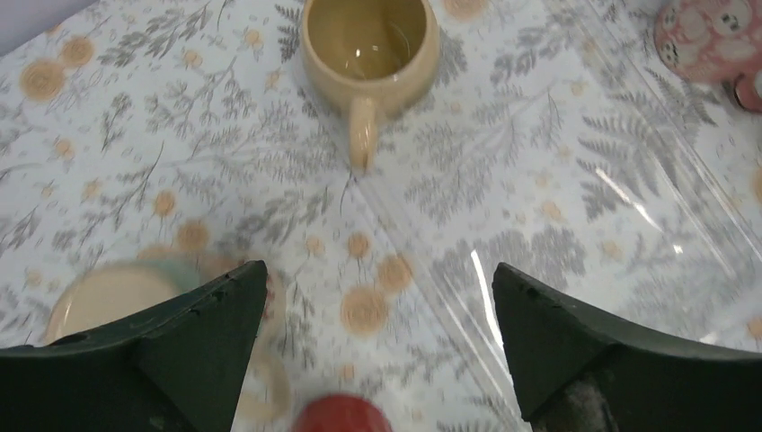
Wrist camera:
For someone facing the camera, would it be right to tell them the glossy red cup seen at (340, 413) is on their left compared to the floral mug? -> no
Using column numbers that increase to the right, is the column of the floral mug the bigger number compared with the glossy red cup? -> yes
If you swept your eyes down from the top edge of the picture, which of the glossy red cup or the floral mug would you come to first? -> the floral mug
